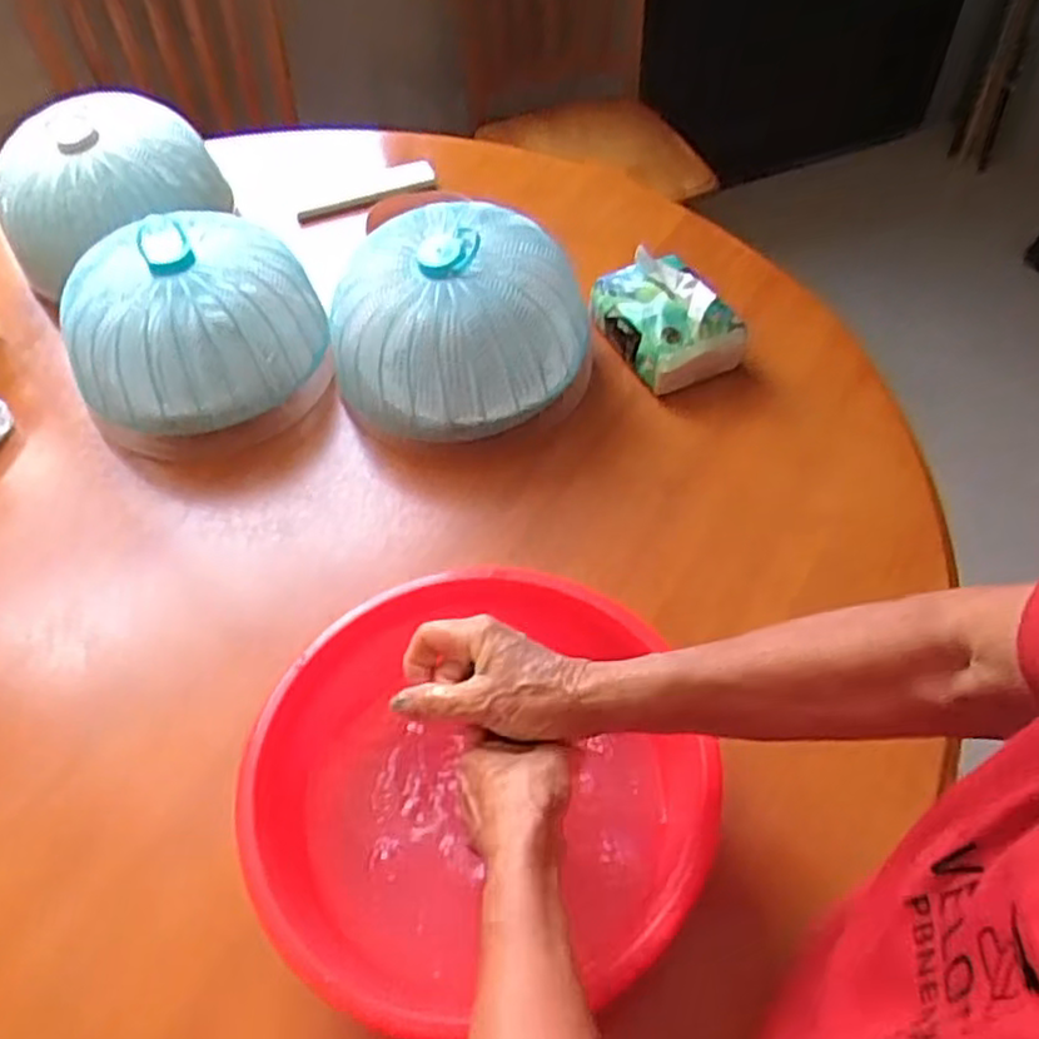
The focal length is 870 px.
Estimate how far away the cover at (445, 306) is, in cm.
79.8
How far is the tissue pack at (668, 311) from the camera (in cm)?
83.9
